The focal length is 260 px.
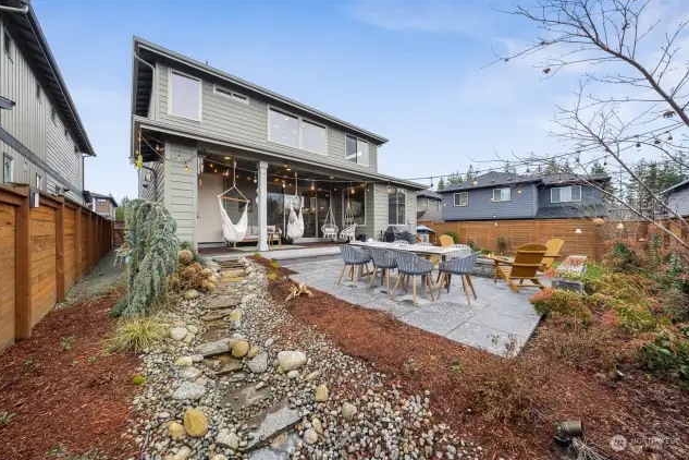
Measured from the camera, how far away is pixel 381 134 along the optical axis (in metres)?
11.7

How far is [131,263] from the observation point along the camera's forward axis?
335cm

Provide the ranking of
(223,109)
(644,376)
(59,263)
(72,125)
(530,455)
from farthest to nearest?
(72,125) > (223,109) > (59,263) > (644,376) > (530,455)

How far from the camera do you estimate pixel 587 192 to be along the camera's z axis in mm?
13938

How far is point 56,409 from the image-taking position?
1.76 metres

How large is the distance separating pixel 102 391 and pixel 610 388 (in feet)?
13.5

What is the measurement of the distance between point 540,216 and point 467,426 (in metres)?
18.2

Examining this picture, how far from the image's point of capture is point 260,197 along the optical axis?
6488 millimetres

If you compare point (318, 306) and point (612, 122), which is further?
point (318, 306)

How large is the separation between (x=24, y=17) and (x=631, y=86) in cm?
985

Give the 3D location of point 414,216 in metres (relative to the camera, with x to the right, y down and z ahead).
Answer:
(3.20, -0.65, 11.89)

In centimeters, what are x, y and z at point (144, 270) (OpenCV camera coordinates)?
(-250, 50, 317)

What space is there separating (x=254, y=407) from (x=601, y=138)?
3268 millimetres

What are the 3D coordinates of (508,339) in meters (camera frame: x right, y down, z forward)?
(1.80, 1.20, 2.84)

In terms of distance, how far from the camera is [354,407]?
6.43ft

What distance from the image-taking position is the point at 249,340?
2889 mm

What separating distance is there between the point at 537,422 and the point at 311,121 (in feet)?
31.6

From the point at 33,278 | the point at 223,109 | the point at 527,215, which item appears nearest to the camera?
the point at 33,278

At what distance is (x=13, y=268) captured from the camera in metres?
2.52

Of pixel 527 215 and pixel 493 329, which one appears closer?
pixel 493 329

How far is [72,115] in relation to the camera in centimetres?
937

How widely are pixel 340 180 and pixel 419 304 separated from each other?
282 inches

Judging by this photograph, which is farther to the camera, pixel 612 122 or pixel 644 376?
pixel 644 376
